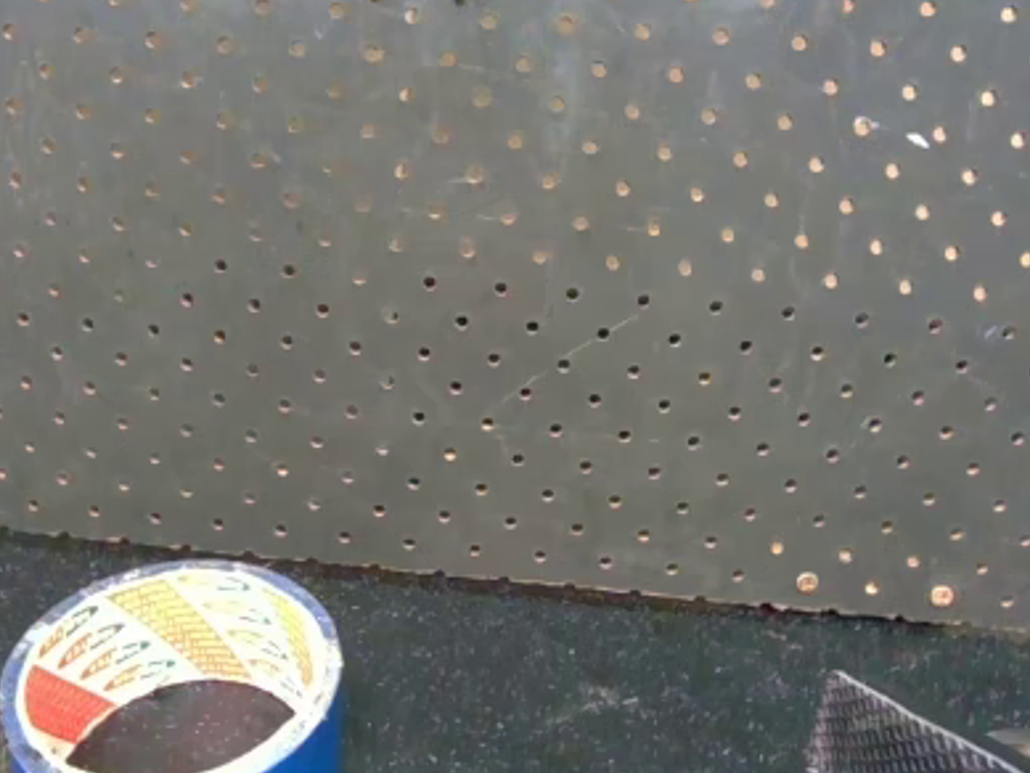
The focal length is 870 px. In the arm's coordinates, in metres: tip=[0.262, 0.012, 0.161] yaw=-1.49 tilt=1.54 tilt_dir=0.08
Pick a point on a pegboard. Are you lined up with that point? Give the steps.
Pegboard: pixel (684, 271)
Spot straight below the gripper: below the image
Offset right in the image ≈ 0.094 m
Offset up in the image ≈ 0.223 m
Image right, in the arm's axes = (cos(yaw), sin(yaw)) = (cos(-1.49), sin(-1.49)) = (0.081, -0.997)
Image up, in the arm's axes = (-sin(yaw), cos(yaw)) = (0.997, 0.081)
Move = offset right * image right + offset up * image up = 0.094 * (0.081, -0.997) + 0.223 * (0.997, 0.081) = (0.230, -0.076) m
Goal = tip + move = (0.262, 0.012) + (0.230, -0.076) = (0.492, -0.064) m
Distance to move = sqrt(0.230^2 + (-0.076)^2) = 0.242 m
Lined up (within 0.02 m)? 0.242 >= 0.02, so no
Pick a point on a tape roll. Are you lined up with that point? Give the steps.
Tape roll: pixel (170, 708)
Spot straight below the gripper: below the image
Offset right in the image ≈ -0.074 m
Offset up in the image ≈ 0.129 m
Image right, in the arm's axes = (cos(yaw), sin(yaw)) = (cos(-1.49), sin(-1.49)) = (0.081, -0.997)
Image up, in the arm's axes = (-sin(yaw), cos(yaw)) = (0.997, 0.081)
Move = offset right * image right + offset up * image up = -0.074 * (0.081, -0.997) + 0.129 * (0.997, 0.081) = (0.123, 0.084) m
Goal = tip + move = (0.262, 0.012) + (0.123, 0.084) = (0.385, 0.096) m
Distance to move = sqrt(0.123^2 + 0.084^2) = 0.149 m
Lined up (within 0.02 m)? 0.149 >= 0.02, so no
